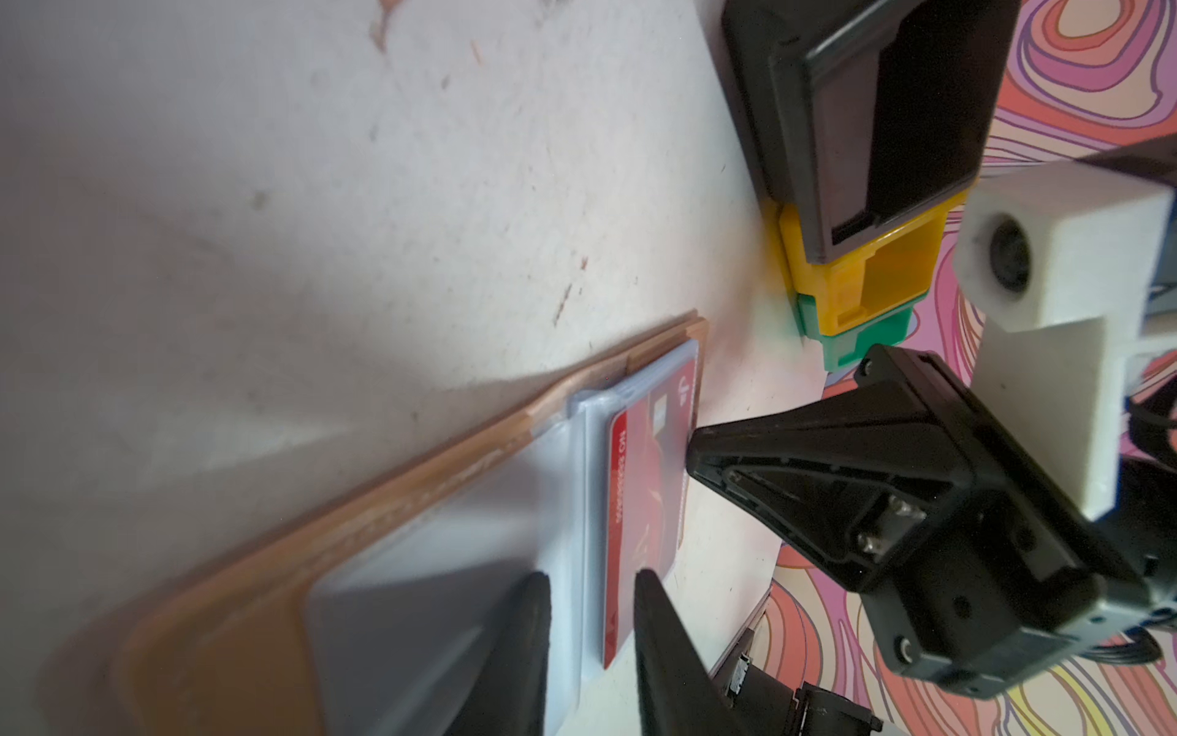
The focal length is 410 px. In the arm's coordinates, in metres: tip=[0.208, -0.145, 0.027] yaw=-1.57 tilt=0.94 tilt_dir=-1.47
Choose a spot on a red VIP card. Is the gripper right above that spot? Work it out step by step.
Red VIP card: pixel (651, 427)
Spot straight below the gripper: (544, 570)
Offset right in the picture ≈ 0.043 m
Offset up in the picture ≈ 0.020 m
Picture right, in the arm's axes = (cos(yaw), sin(yaw)) = (cos(-1.57), sin(-1.57)) = (0.001, -1.000)
Picture up, in the arm's axes = (-sin(yaw), cos(yaw)) = (1.000, 0.001)
Move = offset right * picture right + offset up * picture up = 0.043 * (0.001, -1.000) + 0.020 * (1.000, 0.001) = (0.020, -0.043) m
Target = tip + move = (0.208, -0.145) + (0.020, -0.043) = (0.228, -0.188) m
Length of the move = sqrt(0.020^2 + (-0.043)^2) = 0.047 m
Lined up (within 0.02 m)? 0.047 >= 0.02, so no
